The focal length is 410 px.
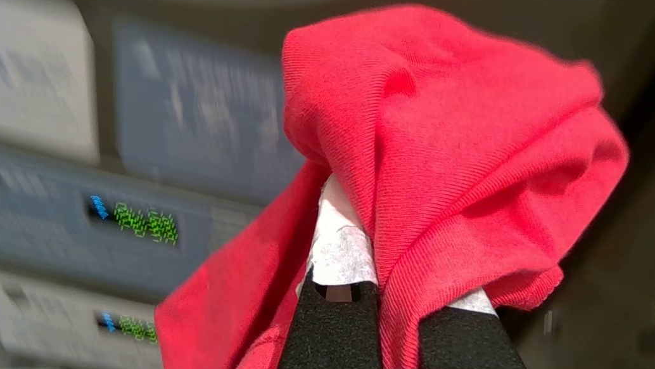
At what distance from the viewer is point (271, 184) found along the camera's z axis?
11.14 inches

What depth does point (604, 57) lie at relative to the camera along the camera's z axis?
8.96 inches

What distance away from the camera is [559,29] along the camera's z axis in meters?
0.224

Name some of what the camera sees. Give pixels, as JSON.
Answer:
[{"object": "red garment", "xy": [441, 144]}]

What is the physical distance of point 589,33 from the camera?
22.3cm

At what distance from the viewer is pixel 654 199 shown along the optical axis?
10.29 inches

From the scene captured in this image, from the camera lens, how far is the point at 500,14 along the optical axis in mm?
223
